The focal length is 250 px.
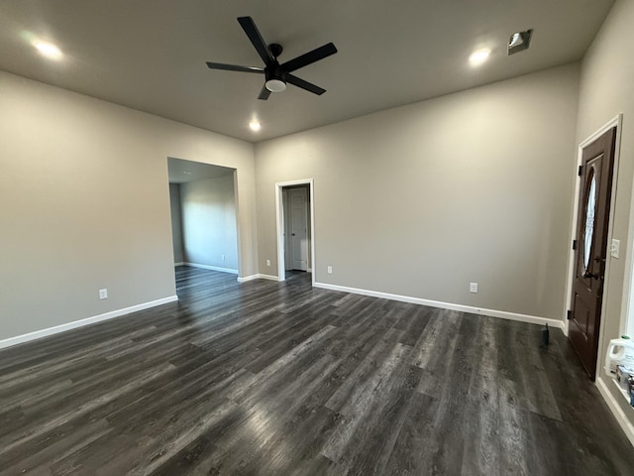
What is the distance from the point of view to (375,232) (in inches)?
170

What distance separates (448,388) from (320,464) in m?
1.24

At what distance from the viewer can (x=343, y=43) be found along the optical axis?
2.45 meters

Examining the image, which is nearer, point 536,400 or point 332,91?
point 536,400

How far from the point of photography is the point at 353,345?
2.78 meters

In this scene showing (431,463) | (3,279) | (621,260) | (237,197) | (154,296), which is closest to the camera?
(431,463)

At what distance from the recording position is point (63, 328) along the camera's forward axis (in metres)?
3.25

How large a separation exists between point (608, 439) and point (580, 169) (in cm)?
255

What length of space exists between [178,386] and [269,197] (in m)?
4.14

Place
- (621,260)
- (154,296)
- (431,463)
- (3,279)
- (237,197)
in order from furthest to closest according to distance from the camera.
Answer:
1. (237,197)
2. (154,296)
3. (3,279)
4. (621,260)
5. (431,463)

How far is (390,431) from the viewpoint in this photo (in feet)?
5.44

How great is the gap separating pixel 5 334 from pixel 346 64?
16.1ft

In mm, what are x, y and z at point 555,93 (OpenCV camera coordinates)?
(2796, -1691, 2953)

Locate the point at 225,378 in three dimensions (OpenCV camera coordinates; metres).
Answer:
(-0.82, 1.25, 2.24)

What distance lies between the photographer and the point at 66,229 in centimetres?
327

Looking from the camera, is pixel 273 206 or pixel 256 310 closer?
pixel 256 310

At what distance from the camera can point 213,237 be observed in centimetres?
714

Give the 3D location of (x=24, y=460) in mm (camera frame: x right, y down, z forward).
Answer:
(-1740, 1322, 1496)

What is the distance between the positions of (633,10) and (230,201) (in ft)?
22.0

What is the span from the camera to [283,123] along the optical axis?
15.0 ft

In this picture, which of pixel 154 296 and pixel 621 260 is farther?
pixel 154 296

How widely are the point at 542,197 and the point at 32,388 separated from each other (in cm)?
560

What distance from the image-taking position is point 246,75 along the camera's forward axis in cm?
293
